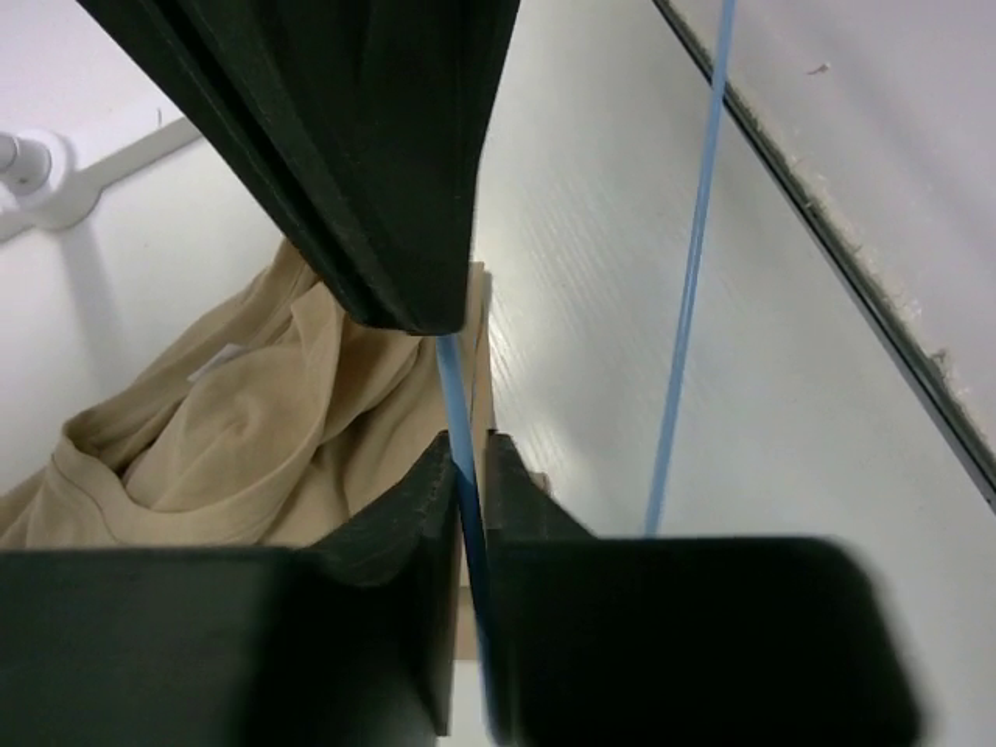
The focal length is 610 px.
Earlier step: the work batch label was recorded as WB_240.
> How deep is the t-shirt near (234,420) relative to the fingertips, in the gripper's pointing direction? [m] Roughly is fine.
~0.09 m
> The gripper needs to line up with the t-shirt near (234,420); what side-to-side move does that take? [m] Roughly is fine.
left by 0.12 m
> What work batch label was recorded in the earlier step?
The recorded work batch label was WB_240.
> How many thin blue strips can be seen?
Two
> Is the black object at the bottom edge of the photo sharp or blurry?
Blurry
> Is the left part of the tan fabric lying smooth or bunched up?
Bunched up
